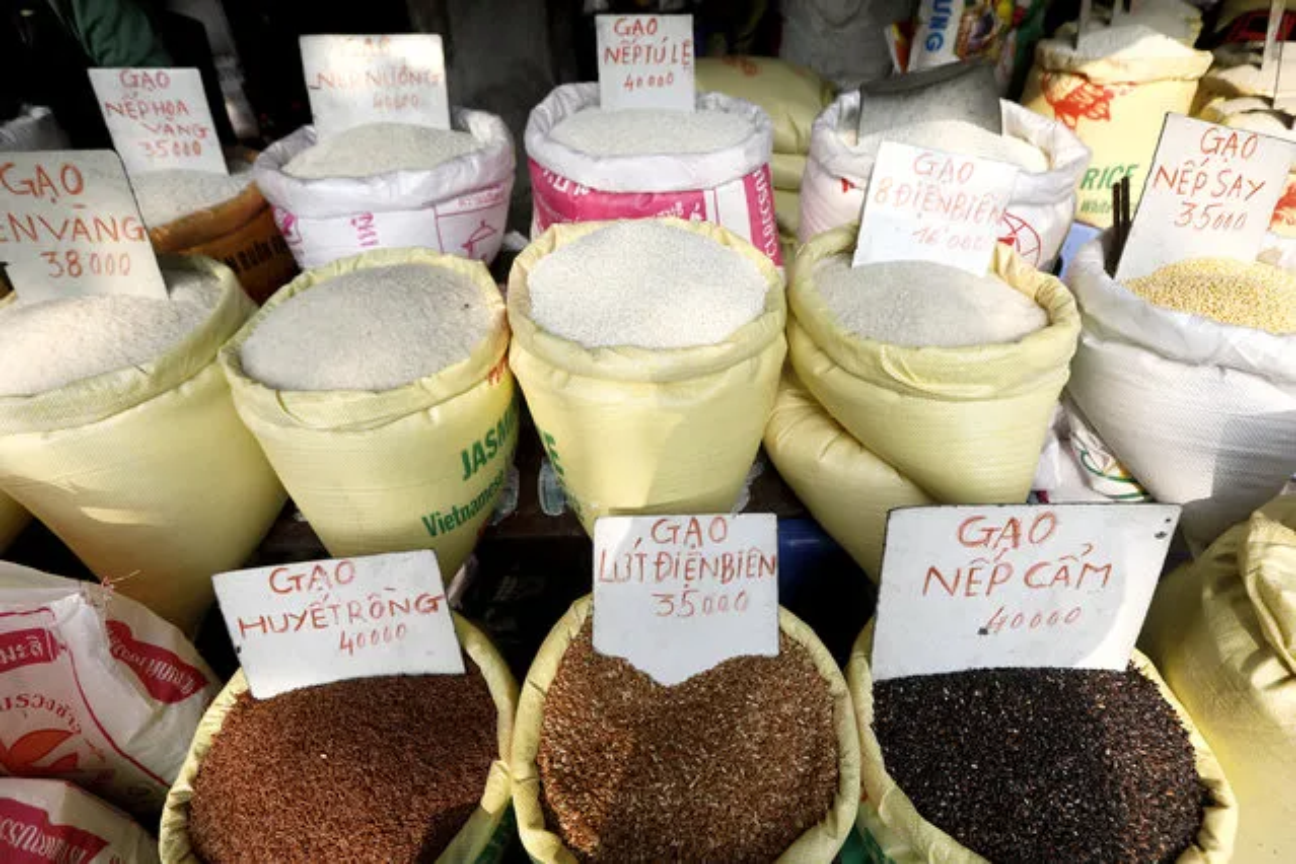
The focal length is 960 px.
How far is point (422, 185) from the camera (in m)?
1.364
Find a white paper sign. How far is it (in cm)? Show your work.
Pixel: (1015, 585)
Endpoints: (881, 609), (1165, 556)
Size in pixels = √((1165 - 881)² + (609 - 556)²) = 289 px
Actual size ≈ 30.5 cm
Depth = focal length · actual size / size in pixels = 960 · 30.5 / 289 = 101.3 cm
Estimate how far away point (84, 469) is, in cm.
110.9
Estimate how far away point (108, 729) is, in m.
1.071
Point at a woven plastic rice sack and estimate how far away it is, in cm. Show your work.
Pixel: (392, 437)
Endpoints: (222, 355), (501, 489)
Size in pixels = √((501 - 222)² + (489 - 355)²) = 310 px
Actual size ≈ 35.3 cm
Depth = focal length · actual size / size in pixels = 960 · 35.3 / 310 = 109.3 cm
